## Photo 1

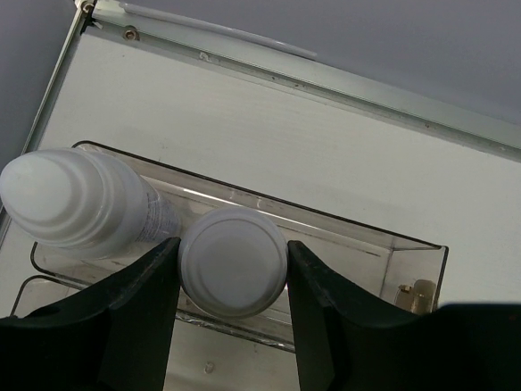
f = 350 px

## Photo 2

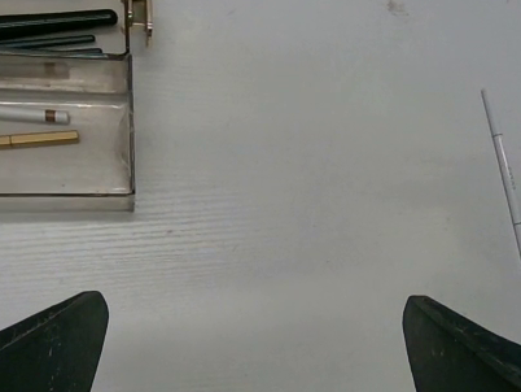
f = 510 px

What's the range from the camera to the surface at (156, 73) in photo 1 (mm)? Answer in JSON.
{"result_mm": 273}
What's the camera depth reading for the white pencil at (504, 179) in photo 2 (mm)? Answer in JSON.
{"result_mm": 405}
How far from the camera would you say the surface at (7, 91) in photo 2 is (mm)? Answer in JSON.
{"result_mm": 329}
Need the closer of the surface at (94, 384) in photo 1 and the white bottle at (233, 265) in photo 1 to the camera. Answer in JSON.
{"result": "surface at (94, 384) in photo 1"}
